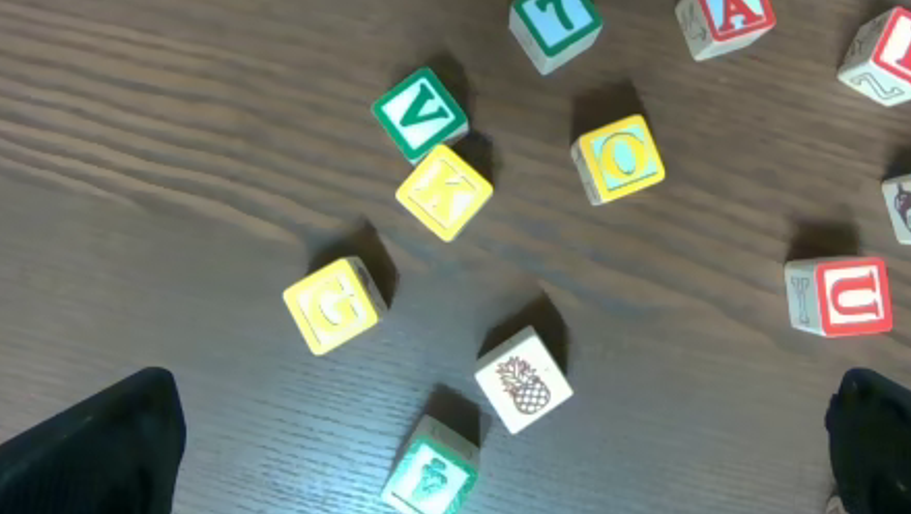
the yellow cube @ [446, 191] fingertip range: 19 cm.
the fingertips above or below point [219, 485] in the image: Above.
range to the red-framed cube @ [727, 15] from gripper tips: 24 cm.
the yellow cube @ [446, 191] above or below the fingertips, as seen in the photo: Above.
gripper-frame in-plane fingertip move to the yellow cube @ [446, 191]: 2 cm to the left / 6 cm down.
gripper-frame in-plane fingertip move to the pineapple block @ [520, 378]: 1 cm to the right / 12 cm down.
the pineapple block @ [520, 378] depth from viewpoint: 27 cm.
